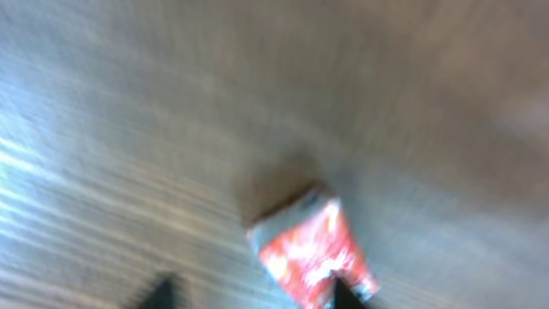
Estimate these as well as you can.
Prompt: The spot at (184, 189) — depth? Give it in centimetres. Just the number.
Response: 18.7

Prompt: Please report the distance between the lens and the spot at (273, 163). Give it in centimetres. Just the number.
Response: 19.7

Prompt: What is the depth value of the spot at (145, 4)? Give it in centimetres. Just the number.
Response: 15.4

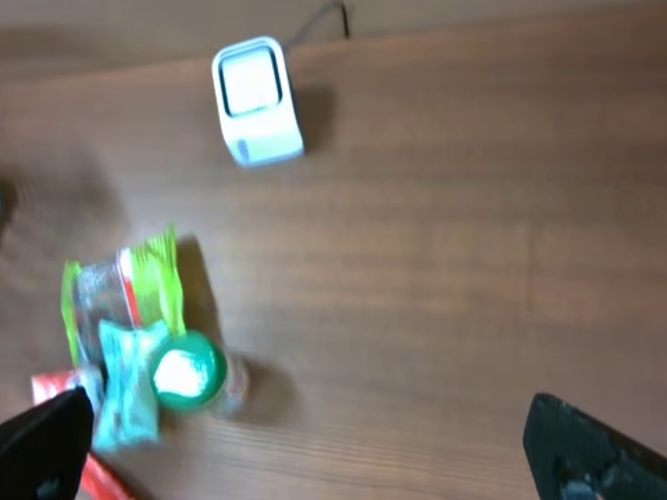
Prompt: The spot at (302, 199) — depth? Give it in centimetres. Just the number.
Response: 53.2

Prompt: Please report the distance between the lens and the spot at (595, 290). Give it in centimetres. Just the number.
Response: 42.8

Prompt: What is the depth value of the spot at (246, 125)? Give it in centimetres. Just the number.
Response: 51.4

